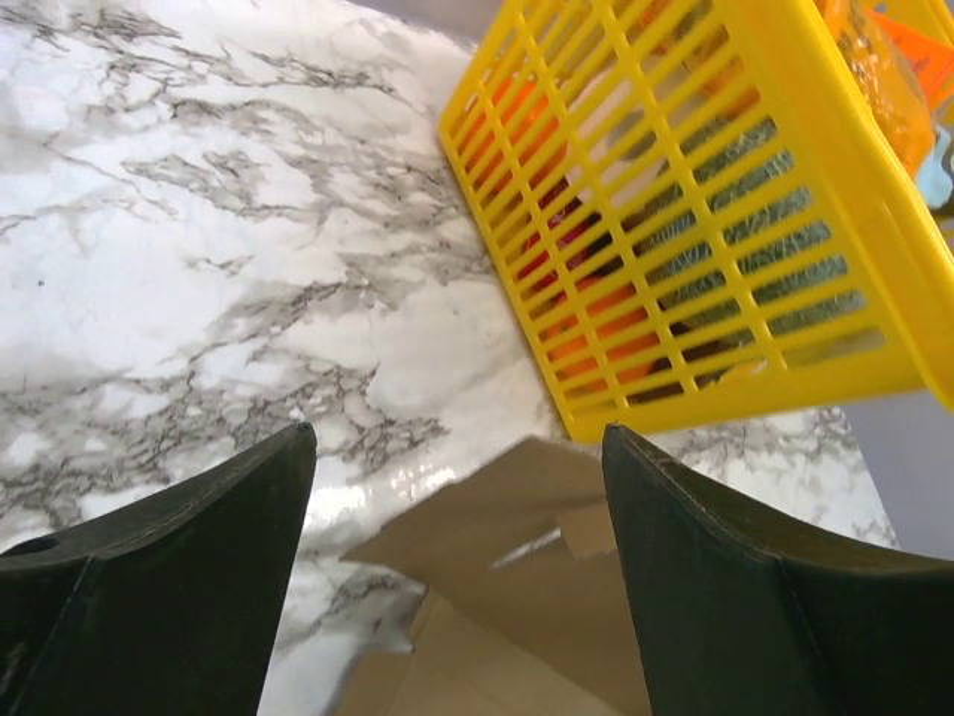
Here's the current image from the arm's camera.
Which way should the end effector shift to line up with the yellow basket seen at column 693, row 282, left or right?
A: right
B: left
A: right
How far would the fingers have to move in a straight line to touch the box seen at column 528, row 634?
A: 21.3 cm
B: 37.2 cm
A: 21.3 cm
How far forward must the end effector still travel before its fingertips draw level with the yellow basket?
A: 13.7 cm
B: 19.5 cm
A: 13.7 cm
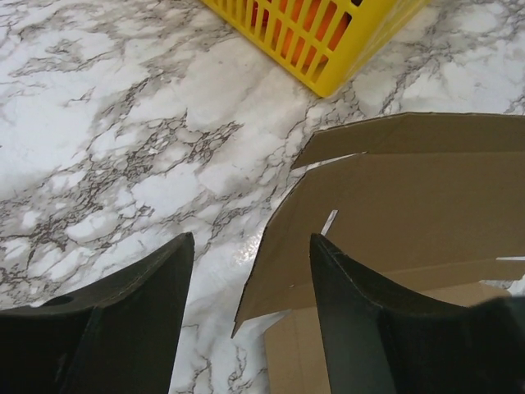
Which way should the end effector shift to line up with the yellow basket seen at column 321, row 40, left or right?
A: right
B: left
A: right
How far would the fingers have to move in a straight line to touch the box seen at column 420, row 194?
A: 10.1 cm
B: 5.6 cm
A: 10.1 cm
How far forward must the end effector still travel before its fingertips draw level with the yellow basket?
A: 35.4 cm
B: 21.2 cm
B: 21.2 cm
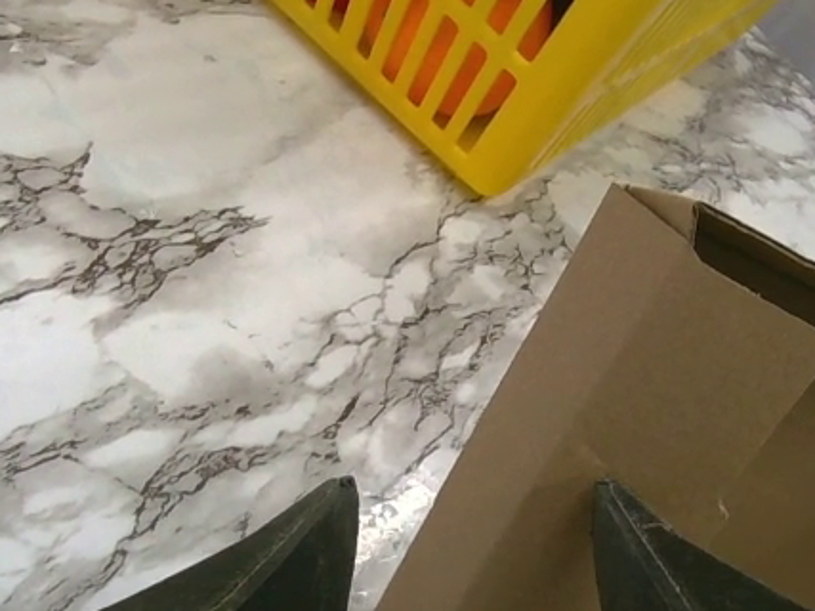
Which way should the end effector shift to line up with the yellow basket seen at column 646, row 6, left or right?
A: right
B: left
A: right
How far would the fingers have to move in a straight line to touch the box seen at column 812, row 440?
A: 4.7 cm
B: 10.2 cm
B: 10.2 cm
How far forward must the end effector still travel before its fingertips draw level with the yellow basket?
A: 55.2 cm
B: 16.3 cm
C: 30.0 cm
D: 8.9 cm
B: 16.3 cm
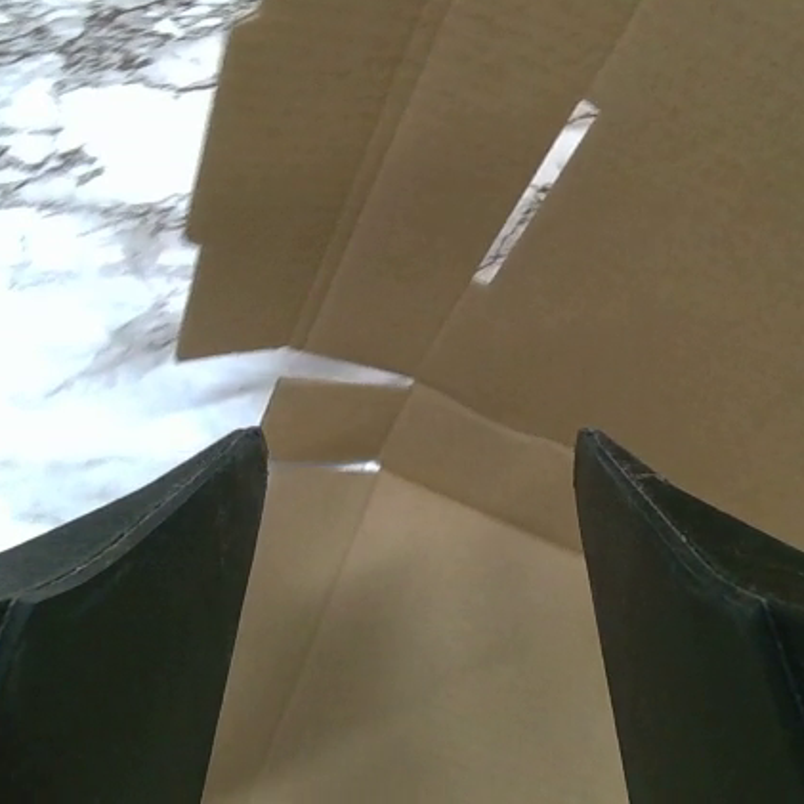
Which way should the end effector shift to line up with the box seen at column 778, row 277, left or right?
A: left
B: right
B: right
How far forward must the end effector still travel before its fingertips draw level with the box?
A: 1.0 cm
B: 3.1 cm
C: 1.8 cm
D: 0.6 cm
B: 3.1 cm
